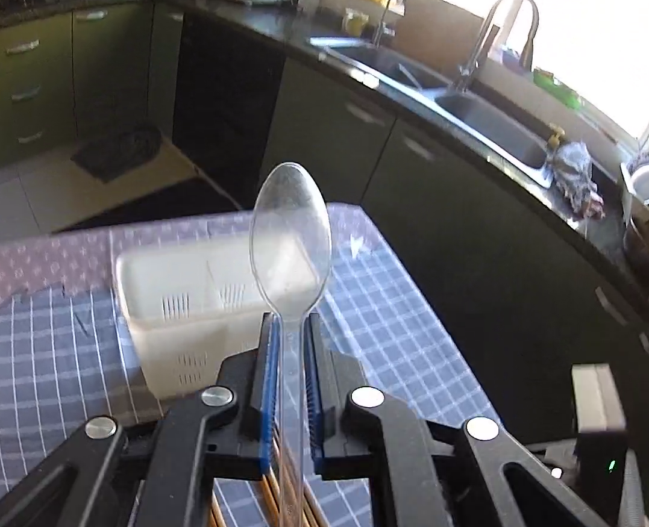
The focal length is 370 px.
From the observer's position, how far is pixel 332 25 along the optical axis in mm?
1295

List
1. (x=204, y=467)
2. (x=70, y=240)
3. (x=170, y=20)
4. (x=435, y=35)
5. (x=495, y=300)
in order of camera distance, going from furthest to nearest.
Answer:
1. (x=170, y=20)
2. (x=435, y=35)
3. (x=495, y=300)
4. (x=70, y=240)
5. (x=204, y=467)

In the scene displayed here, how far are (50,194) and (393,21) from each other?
1656 millimetres

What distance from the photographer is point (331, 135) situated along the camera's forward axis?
40.37 inches

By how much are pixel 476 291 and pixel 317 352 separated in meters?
0.930

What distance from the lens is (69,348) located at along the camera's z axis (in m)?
0.315

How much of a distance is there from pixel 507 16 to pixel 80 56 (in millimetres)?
1751

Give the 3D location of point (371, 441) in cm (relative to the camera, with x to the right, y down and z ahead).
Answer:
(1.1, 3.9, 7.5)

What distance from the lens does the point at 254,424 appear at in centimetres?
7.6

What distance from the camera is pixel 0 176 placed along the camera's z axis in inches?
47.54

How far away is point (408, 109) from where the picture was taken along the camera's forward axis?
824 millimetres

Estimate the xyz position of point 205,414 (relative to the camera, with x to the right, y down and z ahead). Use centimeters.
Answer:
(-2.5, 3.4, 7.4)

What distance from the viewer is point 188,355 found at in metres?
0.274

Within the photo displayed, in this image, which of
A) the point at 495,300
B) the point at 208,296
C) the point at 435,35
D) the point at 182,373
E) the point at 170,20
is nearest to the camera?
the point at 208,296

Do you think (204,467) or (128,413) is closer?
(204,467)

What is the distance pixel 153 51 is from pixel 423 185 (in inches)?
55.84

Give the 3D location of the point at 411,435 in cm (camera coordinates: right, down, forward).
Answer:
(1.9, 3.7, 7.2)

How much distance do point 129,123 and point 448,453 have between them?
2051 millimetres

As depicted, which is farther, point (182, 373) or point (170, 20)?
point (170, 20)

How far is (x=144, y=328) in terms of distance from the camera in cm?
22.7

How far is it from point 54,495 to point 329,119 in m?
1.060

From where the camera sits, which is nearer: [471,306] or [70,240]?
[70,240]

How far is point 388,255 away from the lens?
1.832ft
